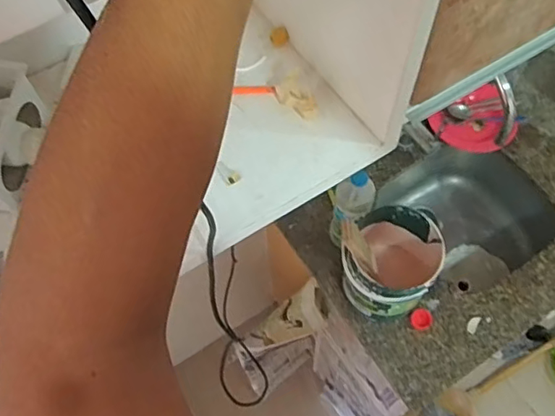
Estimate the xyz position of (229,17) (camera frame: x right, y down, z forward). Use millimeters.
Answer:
(-21, -82, 229)

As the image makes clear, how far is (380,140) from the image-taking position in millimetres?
598

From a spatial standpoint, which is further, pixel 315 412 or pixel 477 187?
pixel 315 412

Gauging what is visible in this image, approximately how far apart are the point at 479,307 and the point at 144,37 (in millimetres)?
1108

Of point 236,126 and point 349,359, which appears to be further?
point 349,359

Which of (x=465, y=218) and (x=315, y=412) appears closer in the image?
(x=465, y=218)

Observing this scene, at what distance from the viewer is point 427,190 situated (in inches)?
59.92

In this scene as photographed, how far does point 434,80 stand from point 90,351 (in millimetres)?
456

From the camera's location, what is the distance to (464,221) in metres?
1.495

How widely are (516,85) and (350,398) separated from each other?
102.0 centimetres

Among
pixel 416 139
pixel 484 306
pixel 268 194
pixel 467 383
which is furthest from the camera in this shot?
pixel 467 383

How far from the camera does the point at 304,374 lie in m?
2.018

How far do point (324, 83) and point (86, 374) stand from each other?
511 mm

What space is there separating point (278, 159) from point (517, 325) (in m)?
0.811

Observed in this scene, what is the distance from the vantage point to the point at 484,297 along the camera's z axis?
1166mm

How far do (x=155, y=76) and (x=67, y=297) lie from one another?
91 millimetres

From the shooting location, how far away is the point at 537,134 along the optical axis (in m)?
1.353

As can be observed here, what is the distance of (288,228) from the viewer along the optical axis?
1.249m

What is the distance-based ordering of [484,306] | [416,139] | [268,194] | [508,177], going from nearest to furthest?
[268,194]
[484,306]
[416,139]
[508,177]

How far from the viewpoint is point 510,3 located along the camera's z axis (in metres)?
0.506

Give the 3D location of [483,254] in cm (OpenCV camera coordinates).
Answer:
(54.6, 12.2, 140.4)

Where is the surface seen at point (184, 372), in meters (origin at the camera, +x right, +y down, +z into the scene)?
(-0.314, 0.553, 1.788)

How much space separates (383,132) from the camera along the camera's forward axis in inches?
23.26
